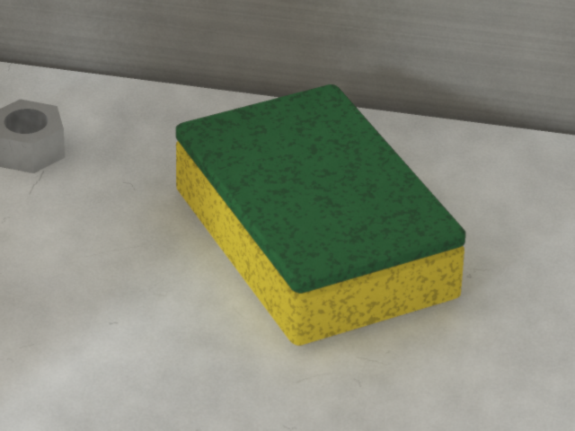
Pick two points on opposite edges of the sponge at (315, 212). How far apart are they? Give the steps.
Physical size: about 7.1 cm
Opposite edges: (237, 270), (396, 153)
Size in the image = sqrt((396 - 237)^2 + (270 - 153)^2) = 197 px
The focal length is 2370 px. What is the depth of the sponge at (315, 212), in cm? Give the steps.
Depth = focal length * physical size / size in the image = 2370 * 7.1 / 197 = 85.4 cm
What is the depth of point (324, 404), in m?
0.776
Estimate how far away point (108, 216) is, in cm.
85.4
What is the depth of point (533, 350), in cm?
79.9
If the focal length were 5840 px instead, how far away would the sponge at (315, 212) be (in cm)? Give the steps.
Depth = focal length * physical size / size in the image = 5840 * 7.1 / 197 = 210.5 cm
